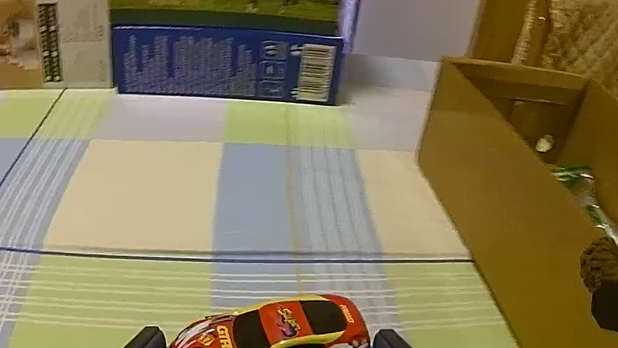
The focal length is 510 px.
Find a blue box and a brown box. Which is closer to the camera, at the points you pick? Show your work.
Blue box: pixel (192, 61), depth ≈ 58.4 cm
Brown box: pixel (525, 230), depth ≈ 35.2 cm
Compare the depths: 35.2 < 58.4
Answer: brown box
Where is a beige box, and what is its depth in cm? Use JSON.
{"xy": [45, 27], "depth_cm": 54.5}
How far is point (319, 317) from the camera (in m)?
0.15
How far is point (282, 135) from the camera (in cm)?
56.5
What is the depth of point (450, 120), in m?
0.46
